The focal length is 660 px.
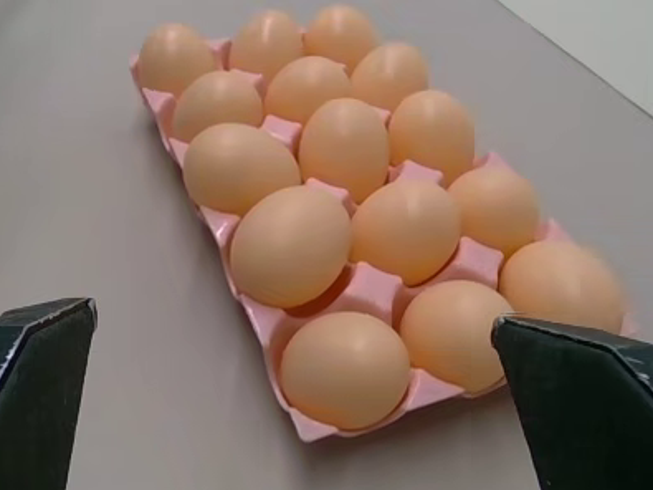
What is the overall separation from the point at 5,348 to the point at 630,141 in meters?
0.380

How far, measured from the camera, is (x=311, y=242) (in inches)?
8.89

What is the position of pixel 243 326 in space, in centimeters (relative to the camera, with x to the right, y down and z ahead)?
(-3.4, 3.3, 26.2)

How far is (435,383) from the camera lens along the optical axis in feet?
0.706

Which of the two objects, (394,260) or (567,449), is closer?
(567,449)

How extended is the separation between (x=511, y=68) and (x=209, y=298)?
26.1cm

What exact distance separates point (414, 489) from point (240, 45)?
9.10 inches

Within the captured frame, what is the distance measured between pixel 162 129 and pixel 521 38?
0.267m

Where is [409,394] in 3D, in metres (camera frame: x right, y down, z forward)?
(0.026, 0.048, 0.210)

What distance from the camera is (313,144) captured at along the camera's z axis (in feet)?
0.919

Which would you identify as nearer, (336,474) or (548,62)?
(336,474)

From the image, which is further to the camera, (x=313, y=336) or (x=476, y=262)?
(x=476, y=262)

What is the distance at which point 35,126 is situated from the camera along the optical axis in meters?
0.336

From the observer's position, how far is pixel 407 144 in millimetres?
294

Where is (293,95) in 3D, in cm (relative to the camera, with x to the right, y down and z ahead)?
(-1.6, -6.8, 30.0)

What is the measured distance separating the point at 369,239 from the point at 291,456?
8.4 cm

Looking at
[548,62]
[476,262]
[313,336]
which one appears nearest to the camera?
[313,336]

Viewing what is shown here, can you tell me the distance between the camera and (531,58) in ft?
1.435

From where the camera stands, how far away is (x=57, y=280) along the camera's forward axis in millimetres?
266

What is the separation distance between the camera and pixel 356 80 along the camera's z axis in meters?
0.328

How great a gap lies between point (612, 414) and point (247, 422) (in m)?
0.172

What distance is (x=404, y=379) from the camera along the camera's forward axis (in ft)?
0.679

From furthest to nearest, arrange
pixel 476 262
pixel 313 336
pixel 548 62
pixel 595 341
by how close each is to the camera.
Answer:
1. pixel 548 62
2. pixel 476 262
3. pixel 313 336
4. pixel 595 341
